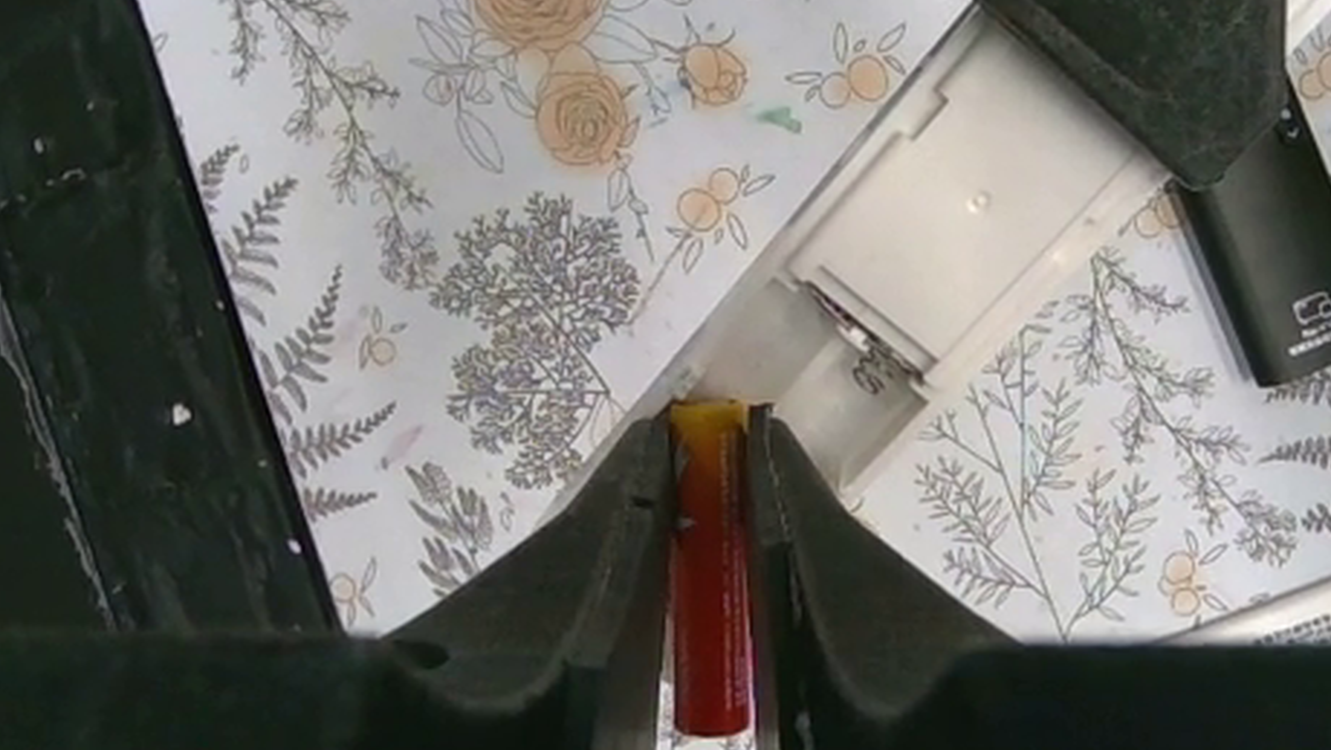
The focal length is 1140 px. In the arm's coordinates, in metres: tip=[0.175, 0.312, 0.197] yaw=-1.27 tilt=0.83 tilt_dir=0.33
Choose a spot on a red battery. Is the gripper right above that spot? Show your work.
Red battery: pixel (713, 603)
Spot straight below the gripper: (708, 442)
Offset right in the picture: about 0.001 m
Offset up in the picture: about -0.017 m
Picture right, in the arm's axes = (cos(yaw), sin(yaw)) = (cos(-1.27), sin(-1.27)) = (0.296, -0.955)
Picture up, in the arm's axes = (-sin(yaw), cos(yaw)) = (0.955, 0.296)
Move = offset right * picture right + offset up * picture up = 0.001 * (0.296, -0.955) + (-0.017) * (0.955, 0.296) = (-0.016, -0.006) m
New position = tip + move = (0.175, 0.312) + (-0.016, -0.006) = (0.159, 0.306) m
Length of the move = sqrt((-0.016)^2 + (-0.006)^2) = 0.017 m
Lined up (within 0.02 m)? 0.017 < 0.02, so yes
